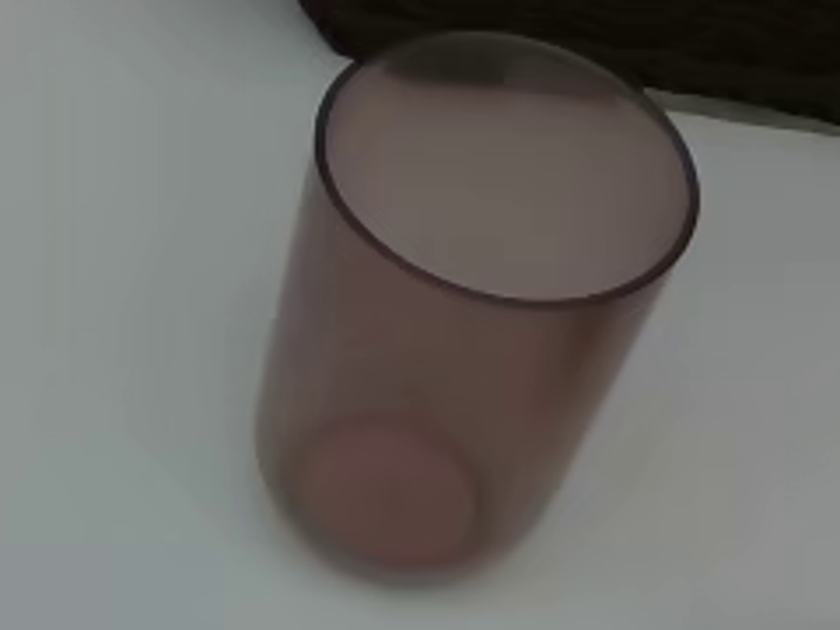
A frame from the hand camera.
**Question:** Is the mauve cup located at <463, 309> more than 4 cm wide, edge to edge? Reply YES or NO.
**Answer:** YES.

